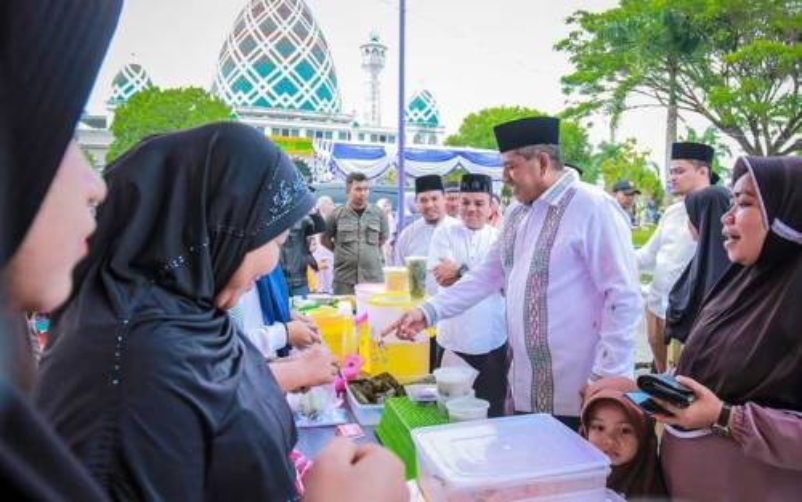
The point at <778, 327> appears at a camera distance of 1.53 m.
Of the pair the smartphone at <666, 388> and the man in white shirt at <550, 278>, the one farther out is the man in white shirt.
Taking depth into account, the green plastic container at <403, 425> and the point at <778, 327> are 0.88 m apart.
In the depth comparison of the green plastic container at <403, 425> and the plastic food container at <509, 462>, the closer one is the plastic food container.
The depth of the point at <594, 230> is 2.16 m.
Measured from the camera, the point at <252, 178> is 1.33 m away.
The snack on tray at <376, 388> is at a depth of 2.10 m.
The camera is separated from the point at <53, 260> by 0.83 m.
